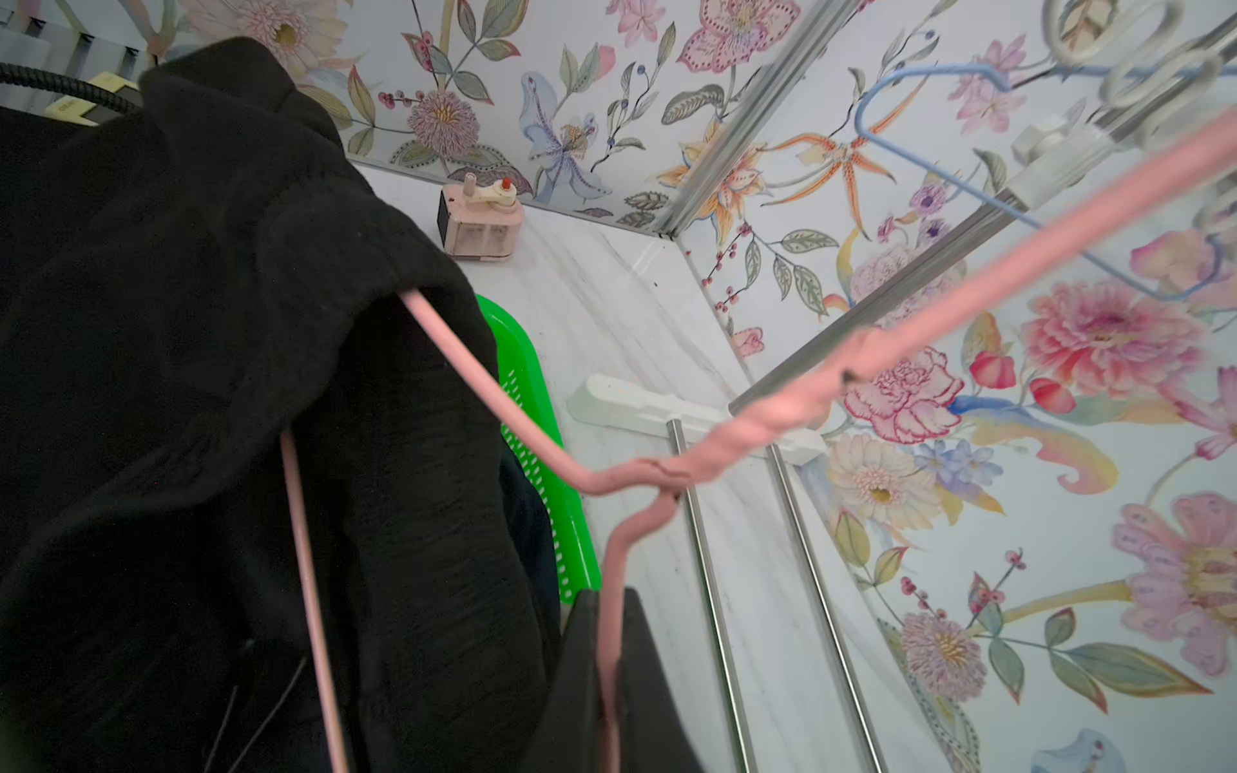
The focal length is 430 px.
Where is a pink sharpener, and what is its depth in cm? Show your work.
Position in the image: (479, 210)
Edges: (438, 212), (522, 222)
Apparent size = √((522 − 438)² + (222 − 212)²) = 85 px
Real size ≈ 8.9 cm
Distance from the camera = focal length × real size ÷ apparent size = 430 × 8.9 ÷ 85 = 45.0 cm
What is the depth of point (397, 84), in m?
0.53
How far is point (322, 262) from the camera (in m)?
0.09
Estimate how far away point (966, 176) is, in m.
0.51
